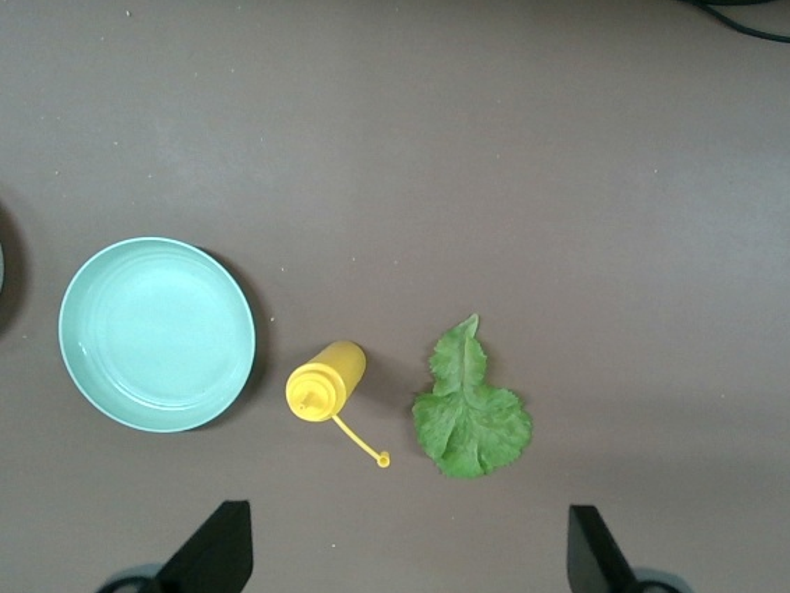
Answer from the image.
Measured in 3D, the distance from the leaf at column 472, row 423 to the mint green plate at column 157, row 325 is 343 millimeters.
The leaf lies at roughly 560 millimeters from the camera.
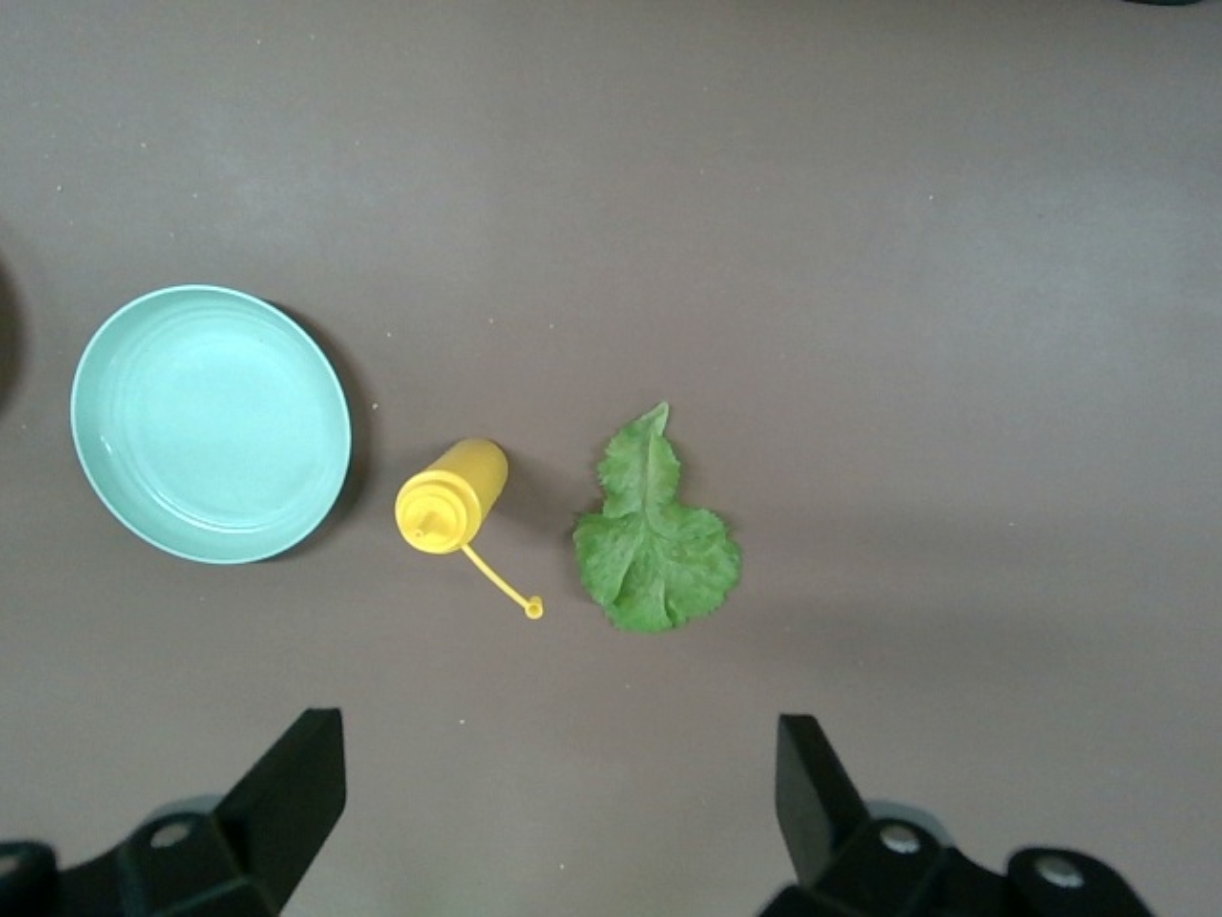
Measured in 3D, the distance from the yellow squeeze bottle at column 443, row 505 to the leaf at column 659, row 562 is 201 millimeters.
The mint green plate lies at roughly 535 millimeters from the camera.
